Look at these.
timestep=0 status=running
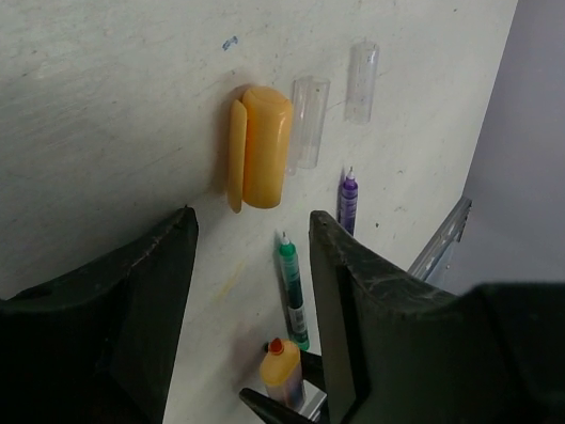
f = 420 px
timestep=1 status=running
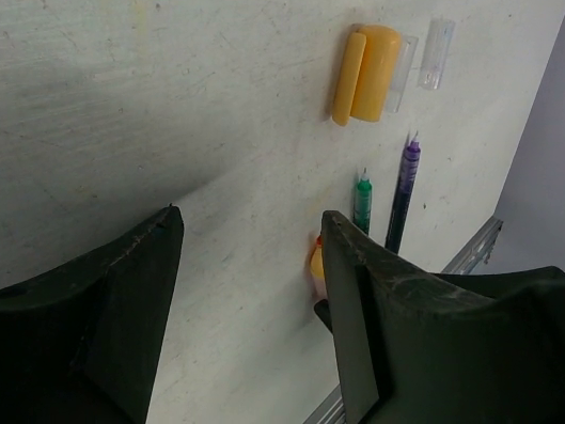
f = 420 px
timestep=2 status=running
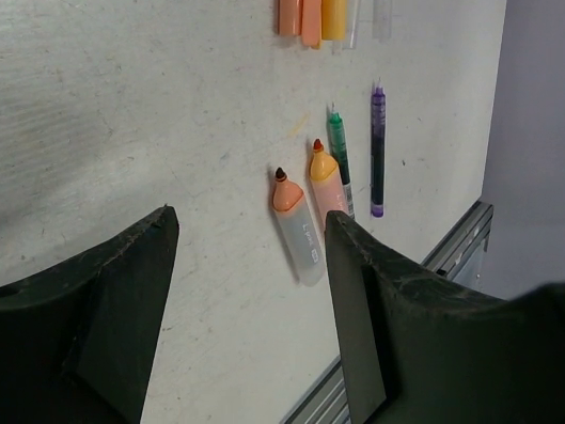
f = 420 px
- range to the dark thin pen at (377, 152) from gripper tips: 8.7 inches
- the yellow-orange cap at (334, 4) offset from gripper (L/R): Right by 1.7 inches
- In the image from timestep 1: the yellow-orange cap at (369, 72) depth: 7.0 inches
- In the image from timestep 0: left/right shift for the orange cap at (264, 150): Right by 0.2 inches
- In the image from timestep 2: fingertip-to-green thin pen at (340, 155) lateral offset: Right by 2.3 inches
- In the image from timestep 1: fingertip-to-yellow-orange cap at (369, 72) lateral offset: Right by 2.0 inches
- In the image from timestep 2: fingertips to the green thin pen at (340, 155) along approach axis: 4.6 inches
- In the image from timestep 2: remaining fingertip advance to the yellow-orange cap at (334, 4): 5.5 inches
